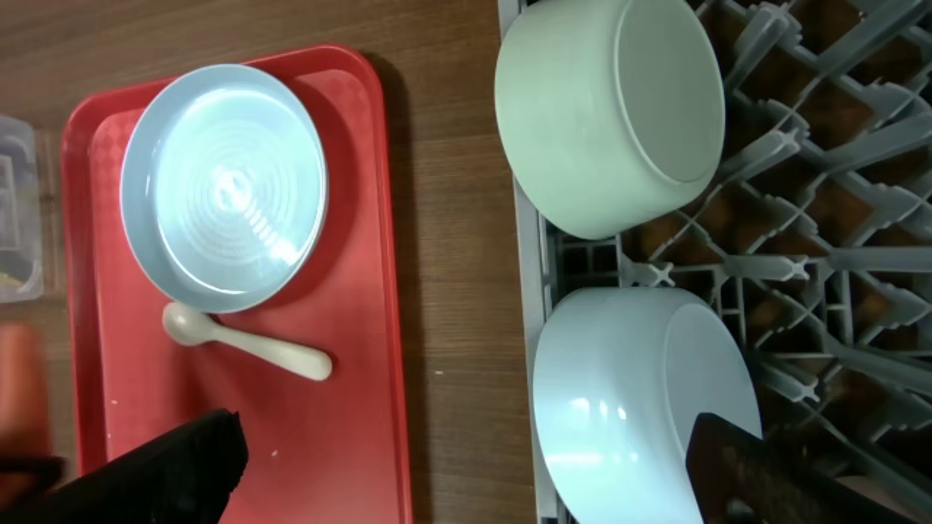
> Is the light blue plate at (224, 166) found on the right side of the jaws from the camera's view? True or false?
false
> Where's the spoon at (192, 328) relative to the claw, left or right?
left
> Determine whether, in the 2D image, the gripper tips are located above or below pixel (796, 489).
above
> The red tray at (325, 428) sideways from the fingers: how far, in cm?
left by 10.2 centimeters
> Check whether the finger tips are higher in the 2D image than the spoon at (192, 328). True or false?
false
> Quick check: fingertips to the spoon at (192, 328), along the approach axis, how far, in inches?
about 9.4 inches
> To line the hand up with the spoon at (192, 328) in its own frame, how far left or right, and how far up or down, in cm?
left by 21.2 centimeters / down by 12.9 centimeters
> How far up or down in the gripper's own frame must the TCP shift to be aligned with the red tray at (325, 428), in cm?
down by 18.6 centimeters
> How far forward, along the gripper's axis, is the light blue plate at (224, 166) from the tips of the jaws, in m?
about 0.291 meters
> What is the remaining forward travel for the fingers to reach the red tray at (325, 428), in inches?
about 7.6 inches
